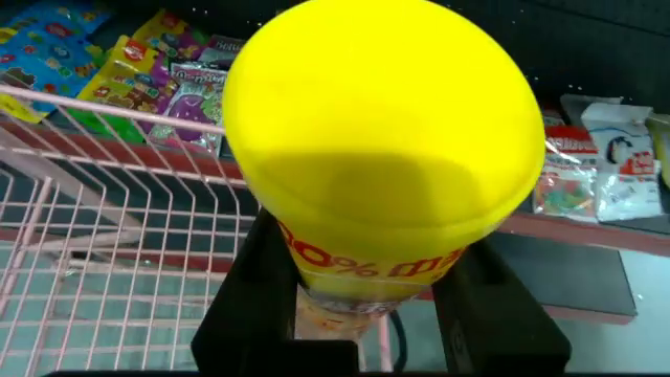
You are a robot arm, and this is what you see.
Question: Need the closer of pixel (582, 283) and pixel (618, 29) to the camera.
A) pixel (618, 29)
B) pixel (582, 283)
Answer: A) pixel (618, 29)

Question: Check: pixel (642, 24) nearer than 0.92 metres to camera?
A) No
B) Yes
Answer: B) Yes

Question: What's the depth to pixel (638, 201)?
A) 1.330 metres
B) 0.286 metres
C) 0.616 metres
Answer: C) 0.616 metres

